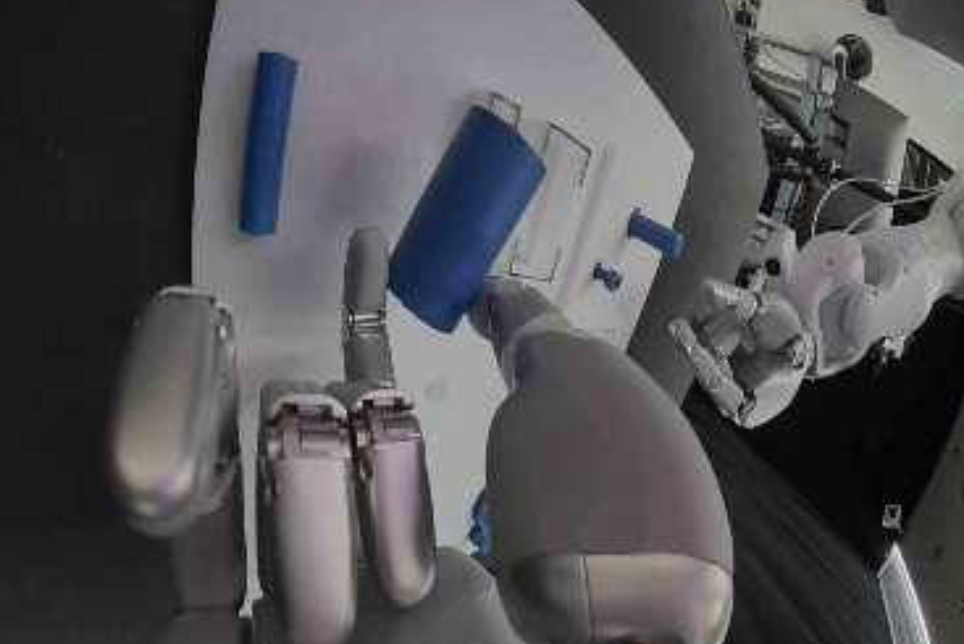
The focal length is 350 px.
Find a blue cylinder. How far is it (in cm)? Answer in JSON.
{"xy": [277, 72], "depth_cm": 9.3}
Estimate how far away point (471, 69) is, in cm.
14.1
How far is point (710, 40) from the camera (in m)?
0.23
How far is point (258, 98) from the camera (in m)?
0.10
